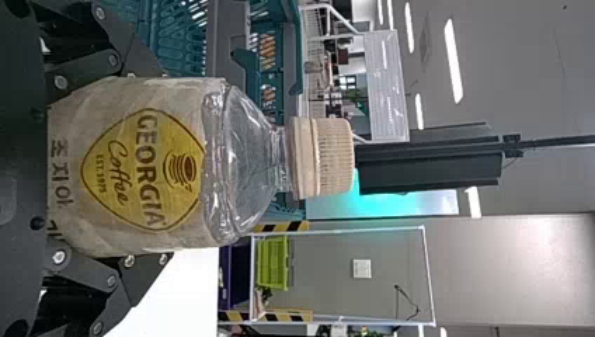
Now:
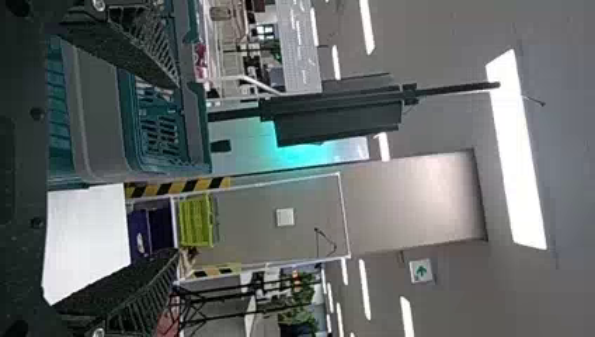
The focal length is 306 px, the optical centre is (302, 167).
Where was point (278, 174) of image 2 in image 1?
[355, 223]
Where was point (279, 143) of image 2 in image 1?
[362, 191]
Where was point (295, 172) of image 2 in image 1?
[373, 221]
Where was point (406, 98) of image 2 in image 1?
[507, 150]
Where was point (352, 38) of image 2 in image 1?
[438, 87]
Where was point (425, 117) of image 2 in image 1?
[528, 170]
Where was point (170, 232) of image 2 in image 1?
[248, 270]
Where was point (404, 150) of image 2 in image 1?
[501, 208]
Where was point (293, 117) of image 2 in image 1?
[380, 165]
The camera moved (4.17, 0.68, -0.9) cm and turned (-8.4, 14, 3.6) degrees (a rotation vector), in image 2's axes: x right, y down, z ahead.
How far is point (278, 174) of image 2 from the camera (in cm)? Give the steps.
Same point in image 1: (355, 223)
Lens distortion: small
Corrected for the turn = (355, 223) rotated by (8.4, -14, -3.6) degrees = (281, 176)
Disparity in x = 281 - 278 = 3 px, too small to triangulate
Depth ~ 235.7 cm
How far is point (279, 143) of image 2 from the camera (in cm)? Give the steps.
Same point in image 1: (362, 191)
Lens distortion: small
Corrected for the turn = (362, 191) rotated by (8.4, -14, -3.6) degrees = (286, 144)
Disparity in x = 286 - 279 = 7 px, too small to triangulate
Depth ~ 171.3 cm
